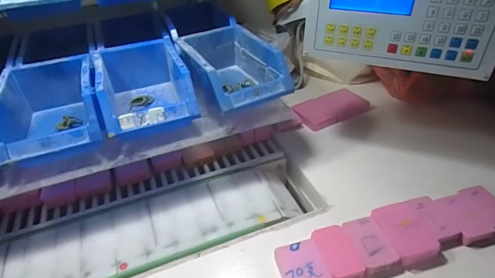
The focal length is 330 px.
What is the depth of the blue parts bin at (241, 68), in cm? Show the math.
Edge pixels: (193, 78), (282, 53)
Physical size ≈ 14.8 cm
Apparent size = √((282 − 193)² + (78 − 53)²) = 92 px
Distance = focal length × physical size / apparent size = 330 × 14.8 / 92 = 53.1 cm
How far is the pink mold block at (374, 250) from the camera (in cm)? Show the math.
Edge pixels: (359, 218), (384, 270)
Physical size ≈ 7.6 cm
Apparent size = √((384 − 359)² + (270 − 218)²) = 58 px
Distance = focal length × physical size / apparent size = 330 × 7.6 / 58 = 43.2 cm
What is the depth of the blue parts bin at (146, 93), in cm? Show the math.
Edge pixels: (97, 97), (190, 75)
Physical size ≈ 14.4 cm
Apparent size = √((190 − 97)² + (97 − 75)²) = 96 px
Distance = focal length × physical size / apparent size = 330 × 14.4 / 96 = 49.5 cm
